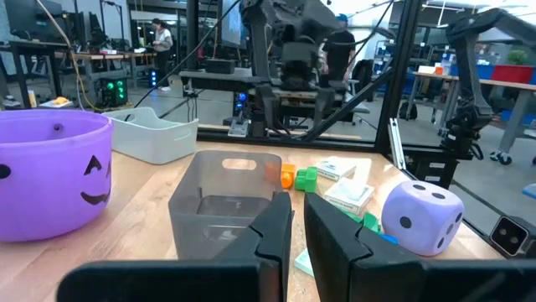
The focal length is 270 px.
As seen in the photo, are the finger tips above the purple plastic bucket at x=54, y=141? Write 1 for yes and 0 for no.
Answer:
0
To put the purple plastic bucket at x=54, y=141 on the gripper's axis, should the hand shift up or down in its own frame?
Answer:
down
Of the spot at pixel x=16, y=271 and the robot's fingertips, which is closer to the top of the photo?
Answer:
the robot's fingertips
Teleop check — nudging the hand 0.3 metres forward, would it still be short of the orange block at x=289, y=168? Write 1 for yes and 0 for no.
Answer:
1
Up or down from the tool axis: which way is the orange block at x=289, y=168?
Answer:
down
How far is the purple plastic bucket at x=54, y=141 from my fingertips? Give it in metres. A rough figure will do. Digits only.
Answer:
0.30
